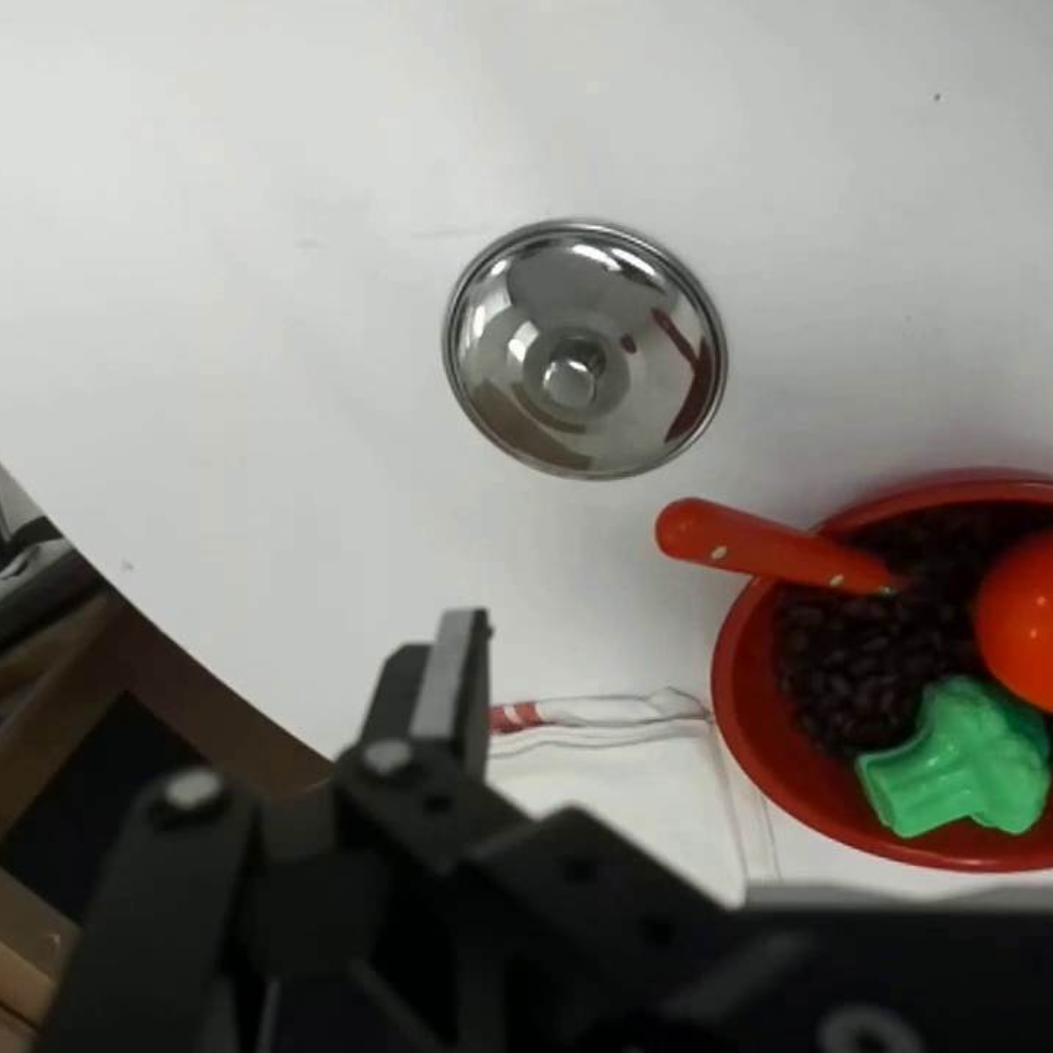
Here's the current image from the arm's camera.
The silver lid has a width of 9.1 cm.
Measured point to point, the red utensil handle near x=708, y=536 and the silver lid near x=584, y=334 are 10.4 cm apart.
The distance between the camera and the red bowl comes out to 36.8 cm.
